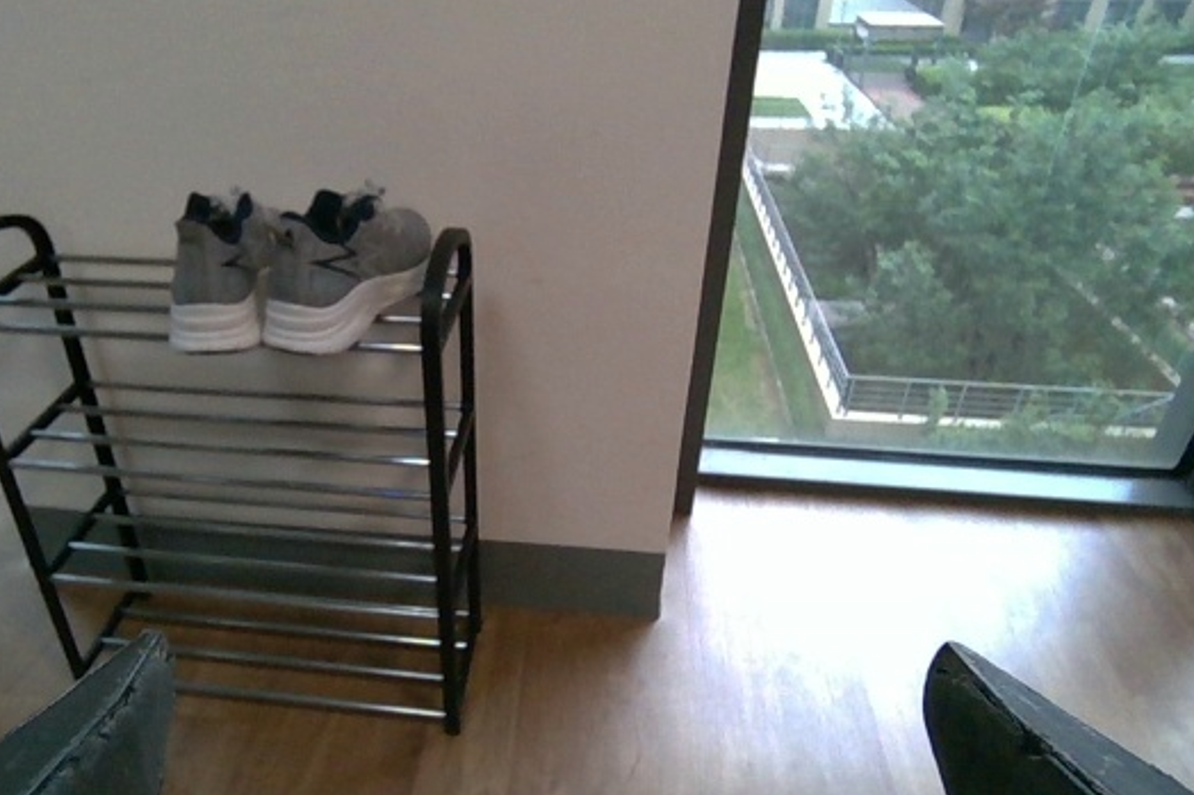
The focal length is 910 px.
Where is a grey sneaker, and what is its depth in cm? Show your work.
Pixel: (352, 256)
Opposite edges: (340, 349), (357, 193)
Apparent size = √((357 - 340)² + (349 - 193)²) = 157 px
Actual size ≈ 13.4 cm
Distance from the camera = focal length × actual size / apparent size = 910 × 13.4 / 157 = 77.7 cm
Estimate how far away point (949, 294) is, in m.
1.215
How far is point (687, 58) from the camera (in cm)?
77.1
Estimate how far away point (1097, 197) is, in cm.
111.7
